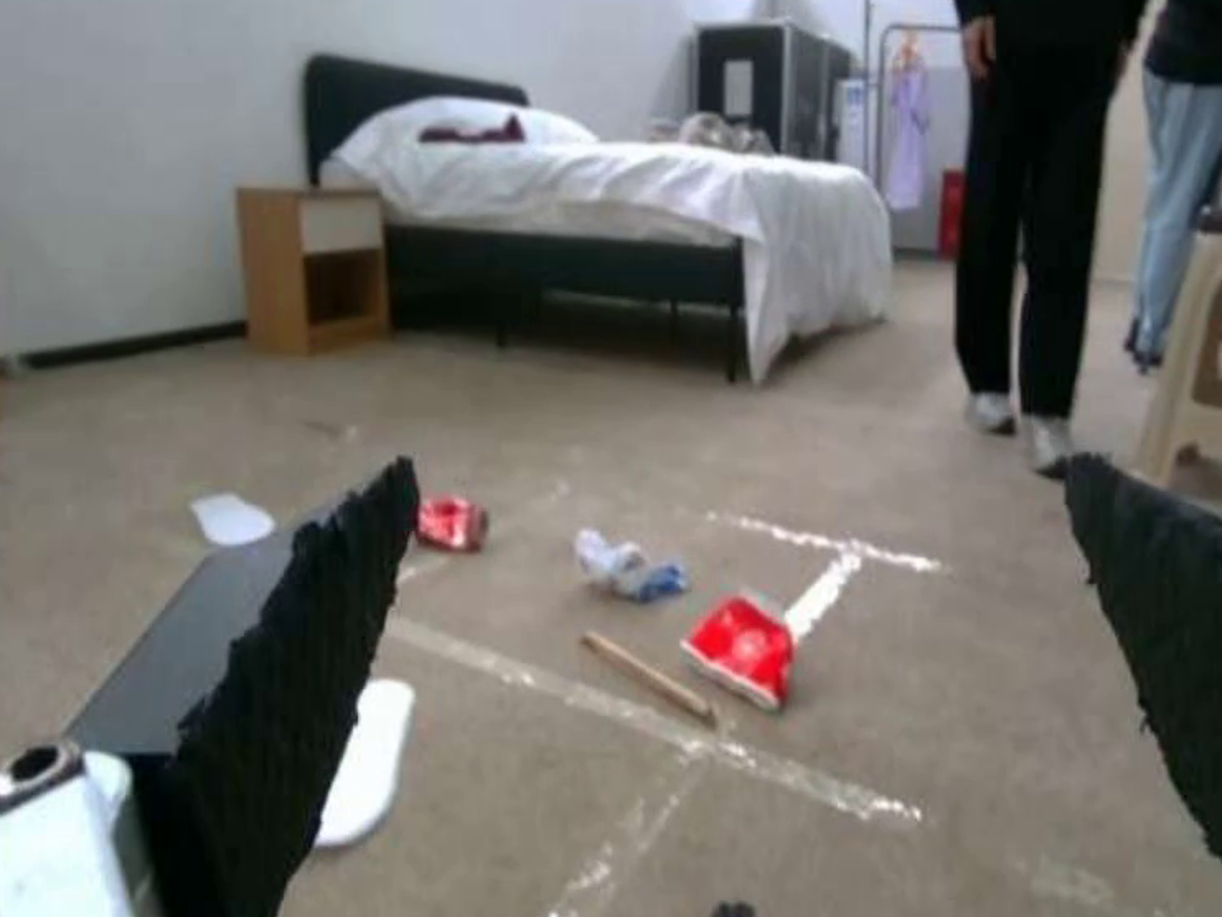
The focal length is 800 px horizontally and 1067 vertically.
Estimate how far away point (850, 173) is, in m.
3.59
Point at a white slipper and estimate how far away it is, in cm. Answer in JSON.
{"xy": [220, 518], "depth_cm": 153.2}
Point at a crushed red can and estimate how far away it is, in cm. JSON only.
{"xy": [742, 645], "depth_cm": 108.7}
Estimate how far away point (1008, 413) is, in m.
2.23
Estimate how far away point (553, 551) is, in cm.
145.6
